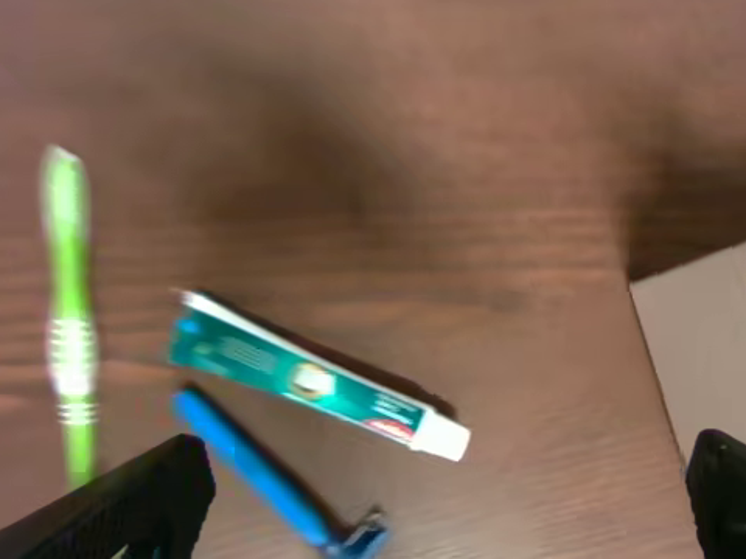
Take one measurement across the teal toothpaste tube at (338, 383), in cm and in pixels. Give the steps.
Real size ~ 14.3 cm
Endpoints: (176, 325), (466, 429)
Size in pixels = sqrt((466 - 176)**2 + (429 - 325)**2) = 308 px
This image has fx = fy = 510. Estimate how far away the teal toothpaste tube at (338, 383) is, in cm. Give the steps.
Distance = focal length * real size / size in pixels = 510 * 14.3 / 308 = 23.7 cm
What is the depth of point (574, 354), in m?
0.271
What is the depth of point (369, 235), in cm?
26.3
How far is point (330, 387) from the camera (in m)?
0.226
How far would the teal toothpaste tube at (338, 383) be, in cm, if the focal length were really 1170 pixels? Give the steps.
Distance = focal length * real size / size in pixels = 1170 * 14.3 / 308 = 54.3 cm
